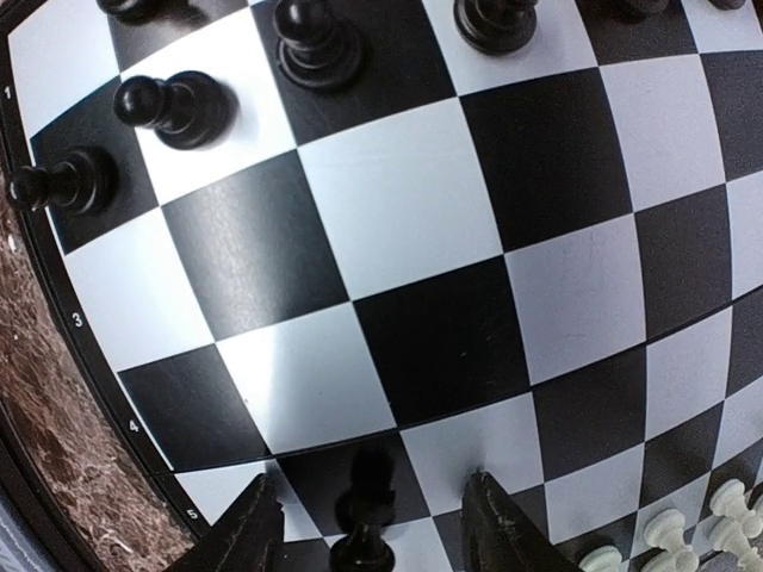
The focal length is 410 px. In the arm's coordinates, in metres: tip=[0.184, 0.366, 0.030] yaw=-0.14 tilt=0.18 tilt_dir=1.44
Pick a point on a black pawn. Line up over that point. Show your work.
Black pawn: at (361, 551)
Spot straight below the gripper: (372, 491)
Offset right in the picture ≈ -0.002 m
Offset up in the picture ≈ -0.011 m
Picture right, in the arm's axes = (cos(yaw), sin(yaw)) = (cos(-0.14), sin(-0.14)) = (0.990, -0.140)
Picture up, in the arm's axes = (-sin(yaw), cos(yaw)) = (0.140, 0.990)
Move = offset right × picture right + offset up × picture up = -0.002 × (0.990, -0.140) + (-0.011) × (0.140, 0.990) = (-0.004, -0.011) m
Target = tip + move = (0.184, 0.366) + (-0.004, -0.011) = (0.180, 0.355) m
Distance to move = √((-0.004)² + (-0.011)²) = 0.012 m
Lined up before the move (within 0.02 m)? 0.012 < 0.02, so yes
